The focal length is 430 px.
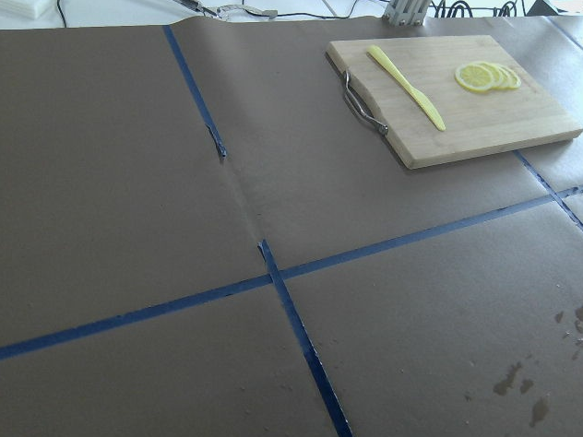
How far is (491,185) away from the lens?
540 millimetres

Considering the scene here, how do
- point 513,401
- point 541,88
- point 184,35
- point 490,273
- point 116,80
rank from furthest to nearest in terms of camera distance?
point 541,88 → point 184,35 → point 116,80 → point 490,273 → point 513,401

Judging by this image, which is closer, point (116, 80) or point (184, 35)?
point (116, 80)

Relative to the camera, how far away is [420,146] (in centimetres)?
52.6

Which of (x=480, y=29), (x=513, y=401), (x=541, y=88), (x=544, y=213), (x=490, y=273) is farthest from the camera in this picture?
(x=480, y=29)

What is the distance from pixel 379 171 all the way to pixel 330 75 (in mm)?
178

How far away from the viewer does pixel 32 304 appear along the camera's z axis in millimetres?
334

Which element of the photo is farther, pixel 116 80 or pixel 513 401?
pixel 116 80

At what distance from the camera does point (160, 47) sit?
1.810 feet

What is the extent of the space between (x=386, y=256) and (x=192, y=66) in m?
0.337

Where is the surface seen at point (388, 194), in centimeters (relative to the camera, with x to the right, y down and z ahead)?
(11.1, -2.8, 49.1)

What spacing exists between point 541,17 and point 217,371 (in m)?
0.971

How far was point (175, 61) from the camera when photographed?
54.2 cm

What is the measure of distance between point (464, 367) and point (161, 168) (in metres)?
0.347

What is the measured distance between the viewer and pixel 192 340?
1.132 ft

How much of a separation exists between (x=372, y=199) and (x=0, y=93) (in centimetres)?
41.2

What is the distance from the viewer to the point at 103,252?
1.222 ft

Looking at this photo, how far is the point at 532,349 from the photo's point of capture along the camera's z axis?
1.349 feet

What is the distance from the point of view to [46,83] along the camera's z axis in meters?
0.472

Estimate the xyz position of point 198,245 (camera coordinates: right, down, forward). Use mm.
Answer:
(-86, 25, 397)

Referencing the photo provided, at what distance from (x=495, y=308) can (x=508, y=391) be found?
0.082 m

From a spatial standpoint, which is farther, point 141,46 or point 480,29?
point 480,29

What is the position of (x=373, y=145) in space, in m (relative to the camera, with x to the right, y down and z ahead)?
(0.101, -0.091, 0.534)
